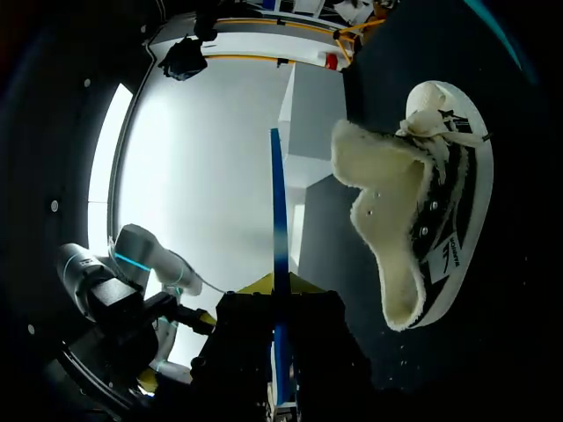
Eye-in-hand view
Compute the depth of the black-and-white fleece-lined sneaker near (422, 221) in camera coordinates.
From the lens, the black-and-white fleece-lined sneaker near (422, 221) is about 9 centimetres away.
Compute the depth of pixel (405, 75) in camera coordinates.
From the lens, pixel (405, 75) is about 18 centimetres away.
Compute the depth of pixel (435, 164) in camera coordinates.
From the lens, pixel (435, 164) is about 9 centimetres away.
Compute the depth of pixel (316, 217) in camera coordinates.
From the lens, pixel (316, 217) is about 60 centimetres away.
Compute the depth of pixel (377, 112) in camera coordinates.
From the lens, pixel (377, 112) is about 27 centimetres away.
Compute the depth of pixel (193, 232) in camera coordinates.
From the lens, pixel (193, 232) is about 159 centimetres away.
